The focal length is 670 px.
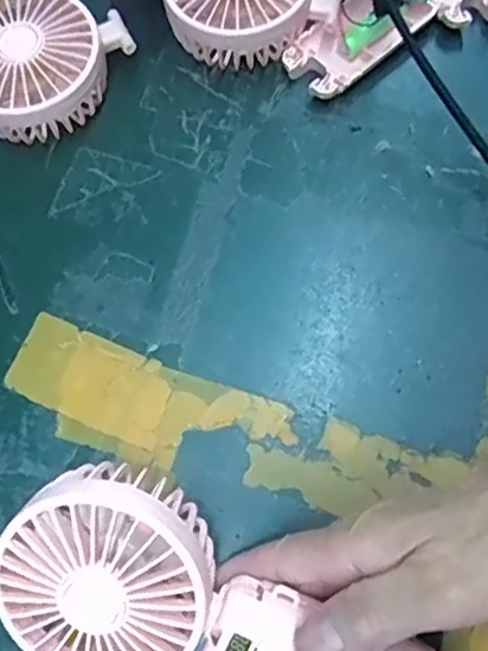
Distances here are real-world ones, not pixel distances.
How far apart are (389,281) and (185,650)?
0.206m

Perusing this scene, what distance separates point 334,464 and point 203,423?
0.225 feet

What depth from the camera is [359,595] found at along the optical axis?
24.0 cm

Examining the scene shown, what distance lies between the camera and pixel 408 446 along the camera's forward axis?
13.18 inches

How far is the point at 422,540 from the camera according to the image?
0.777 ft

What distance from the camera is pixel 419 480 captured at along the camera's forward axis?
32.9cm

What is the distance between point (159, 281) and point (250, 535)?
141mm

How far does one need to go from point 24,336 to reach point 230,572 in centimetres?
16.7

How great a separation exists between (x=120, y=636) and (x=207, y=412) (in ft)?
0.374

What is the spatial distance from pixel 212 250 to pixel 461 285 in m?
0.136

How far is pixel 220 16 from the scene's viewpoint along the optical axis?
0.371 metres

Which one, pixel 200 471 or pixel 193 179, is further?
pixel 193 179

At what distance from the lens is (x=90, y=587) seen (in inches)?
10.22

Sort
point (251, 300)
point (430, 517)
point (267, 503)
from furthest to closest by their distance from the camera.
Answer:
1. point (251, 300)
2. point (267, 503)
3. point (430, 517)

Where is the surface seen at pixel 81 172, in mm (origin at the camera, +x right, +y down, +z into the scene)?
(-96, -90, 387)

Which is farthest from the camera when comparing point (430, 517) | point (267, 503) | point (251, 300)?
point (251, 300)

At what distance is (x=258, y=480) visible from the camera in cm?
33.1

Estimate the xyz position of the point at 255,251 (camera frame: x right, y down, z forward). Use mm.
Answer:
(6, -41, 370)

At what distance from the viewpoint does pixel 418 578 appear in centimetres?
23.0

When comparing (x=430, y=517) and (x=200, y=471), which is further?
(x=200, y=471)

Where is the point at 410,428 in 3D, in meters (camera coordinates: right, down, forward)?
(0.083, 0.051, 0.337)

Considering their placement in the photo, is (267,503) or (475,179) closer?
(267,503)

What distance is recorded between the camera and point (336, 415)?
13.41 inches
